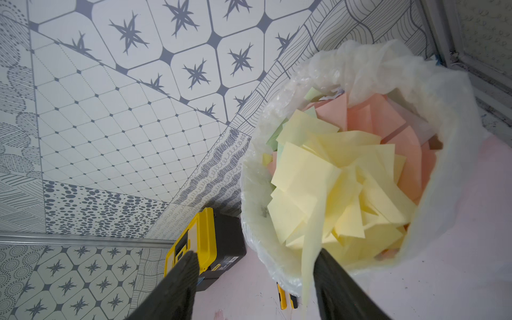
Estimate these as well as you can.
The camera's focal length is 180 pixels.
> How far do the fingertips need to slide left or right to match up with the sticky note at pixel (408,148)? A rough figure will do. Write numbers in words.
One hundred twenty-eight millimetres to the right.
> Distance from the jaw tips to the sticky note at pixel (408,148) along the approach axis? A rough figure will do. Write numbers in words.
Seventy-five millimetres.
